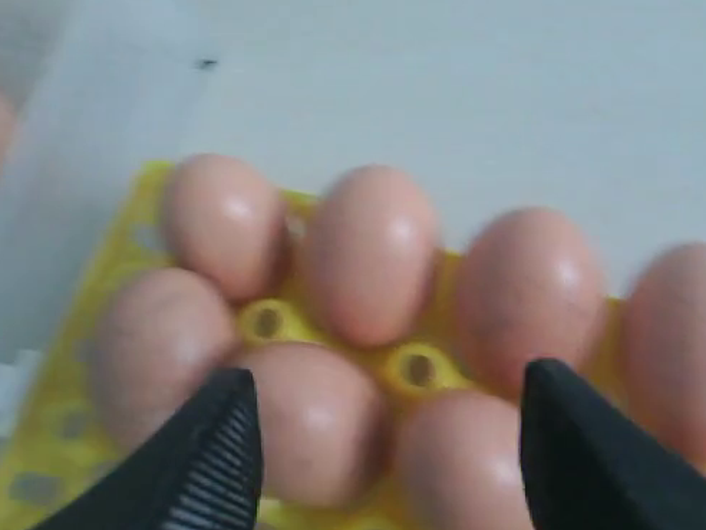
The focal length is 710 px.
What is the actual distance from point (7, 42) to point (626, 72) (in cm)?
28.1

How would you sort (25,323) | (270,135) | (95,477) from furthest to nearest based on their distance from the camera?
(270,135) > (25,323) > (95,477)

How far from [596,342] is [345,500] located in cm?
7.9

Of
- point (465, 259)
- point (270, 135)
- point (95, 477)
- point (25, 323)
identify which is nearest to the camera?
point (465, 259)

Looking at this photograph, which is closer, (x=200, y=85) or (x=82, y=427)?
(x=82, y=427)

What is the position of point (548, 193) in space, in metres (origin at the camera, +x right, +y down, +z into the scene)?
(0.075, -0.027, 0.267)

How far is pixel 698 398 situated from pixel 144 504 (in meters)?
0.140

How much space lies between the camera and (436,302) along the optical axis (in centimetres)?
21.2

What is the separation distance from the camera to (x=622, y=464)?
8.4 centimetres

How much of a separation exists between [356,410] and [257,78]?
0.177 metres

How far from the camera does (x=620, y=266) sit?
252 millimetres

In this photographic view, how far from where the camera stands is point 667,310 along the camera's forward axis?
0.174 metres

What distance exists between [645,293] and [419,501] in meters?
0.078

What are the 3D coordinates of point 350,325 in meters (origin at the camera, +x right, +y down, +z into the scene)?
(-0.001, 0.017, 0.205)

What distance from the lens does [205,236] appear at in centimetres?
21.1

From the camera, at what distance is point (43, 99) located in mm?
237

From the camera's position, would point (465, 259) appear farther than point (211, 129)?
No

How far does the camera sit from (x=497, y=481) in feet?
0.547

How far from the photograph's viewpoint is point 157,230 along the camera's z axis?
0.226 metres

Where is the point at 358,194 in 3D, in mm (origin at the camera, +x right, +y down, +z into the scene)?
(1, -19, 194)

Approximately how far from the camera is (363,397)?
18.8 centimetres

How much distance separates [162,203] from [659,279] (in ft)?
0.468

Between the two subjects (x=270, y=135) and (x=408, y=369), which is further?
(x=270, y=135)
